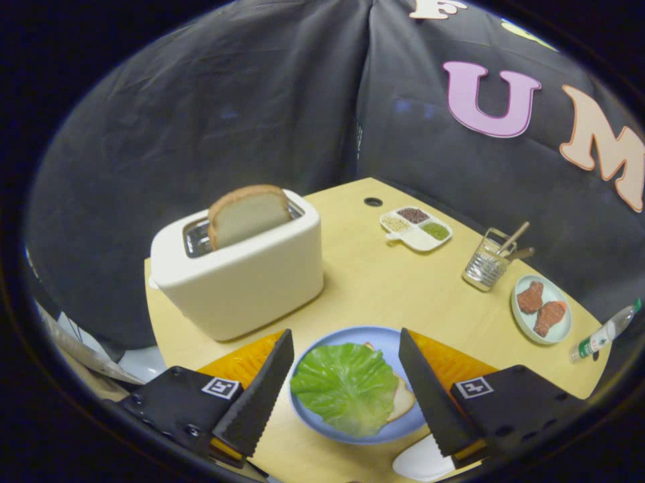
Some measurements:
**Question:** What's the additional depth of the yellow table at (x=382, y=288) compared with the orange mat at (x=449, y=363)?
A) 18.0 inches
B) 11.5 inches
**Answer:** B)

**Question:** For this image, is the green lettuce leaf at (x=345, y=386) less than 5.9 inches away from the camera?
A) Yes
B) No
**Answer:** B)

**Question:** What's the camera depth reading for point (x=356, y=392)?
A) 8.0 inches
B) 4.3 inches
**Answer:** A)

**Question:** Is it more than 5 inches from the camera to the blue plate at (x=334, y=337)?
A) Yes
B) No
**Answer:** A)

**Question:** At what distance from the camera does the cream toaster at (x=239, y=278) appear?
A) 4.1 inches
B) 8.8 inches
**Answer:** B)

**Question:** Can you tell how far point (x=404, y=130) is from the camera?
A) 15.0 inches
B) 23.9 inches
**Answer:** B)

